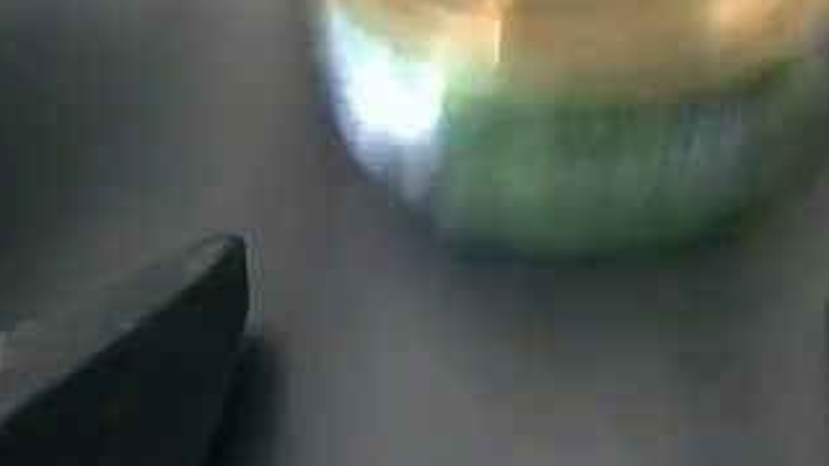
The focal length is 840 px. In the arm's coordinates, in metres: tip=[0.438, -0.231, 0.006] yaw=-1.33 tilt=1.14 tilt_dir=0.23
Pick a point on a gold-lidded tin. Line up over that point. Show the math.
Gold-lidded tin: pixel (514, 78)
Where the gripper would land: (553, 294)
Offset right in the picture ~ -0.006 m
Offset up in the picture ~ 0.011 m
Picture right, in the arm's axes = (cos(yaw), sin(yaw)) = (cos(-1.33), sin(-1.33)) = (0.238, -0.971)
Picture up, in the arm's axes = (-sin(yaw), cos(yaw)) = (0.971, 0.238)
Move = offset right * picture right + offset up * picture up = -0.006 * (0.238, -0.971) + 0.011 * (0.971, 0.238) = (0.009, 0.008) m
Target = tip + move = (0.438, -0.231) + (0.009, 0.008) = (0.447, -0.223) m
Length of the move = sqrt(0.009**2 + 0.008**2) = 0.012 m
Lined up to begin with (within 0.02 m)? 0.012 < 0.02, so yes
